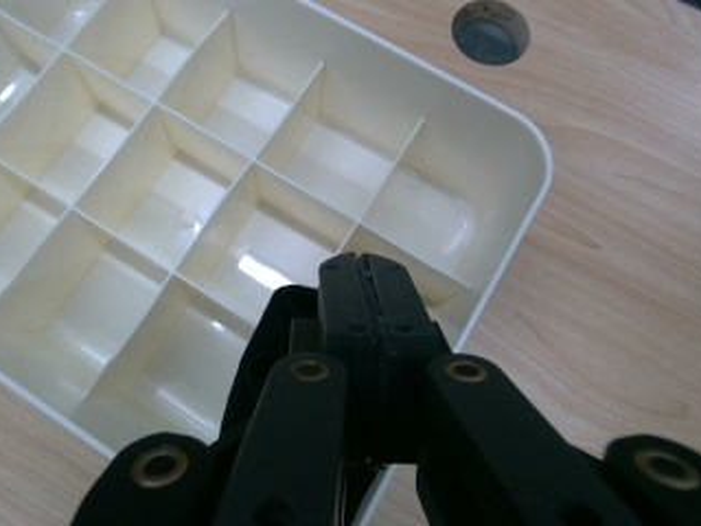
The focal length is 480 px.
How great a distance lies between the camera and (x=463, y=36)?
0.31 m

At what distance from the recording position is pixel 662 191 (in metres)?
0.29

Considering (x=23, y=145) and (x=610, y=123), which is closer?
(x=23, y=145)

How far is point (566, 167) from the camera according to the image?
286 millimetres

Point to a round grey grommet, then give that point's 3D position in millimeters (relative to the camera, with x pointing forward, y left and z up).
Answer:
(491, 25), at (314, -91, 154)

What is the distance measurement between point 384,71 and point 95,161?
0.557 ft

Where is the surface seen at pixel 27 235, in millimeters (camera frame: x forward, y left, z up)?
(249, 178, 15)

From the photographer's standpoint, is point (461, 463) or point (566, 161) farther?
point (566, 161)

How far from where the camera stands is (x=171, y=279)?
20.5 centimetres

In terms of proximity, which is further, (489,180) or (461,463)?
(489,180)

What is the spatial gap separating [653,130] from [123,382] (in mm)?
328

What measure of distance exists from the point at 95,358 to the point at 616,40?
362mm

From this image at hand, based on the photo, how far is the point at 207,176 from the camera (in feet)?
0.87

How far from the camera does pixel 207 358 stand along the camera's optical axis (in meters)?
0.24

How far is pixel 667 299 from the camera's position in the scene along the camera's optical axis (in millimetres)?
271

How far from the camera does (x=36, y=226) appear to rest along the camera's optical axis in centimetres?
25.1

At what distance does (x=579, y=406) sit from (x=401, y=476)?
0.10m

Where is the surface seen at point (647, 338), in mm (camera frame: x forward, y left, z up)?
(264, -158, -40)
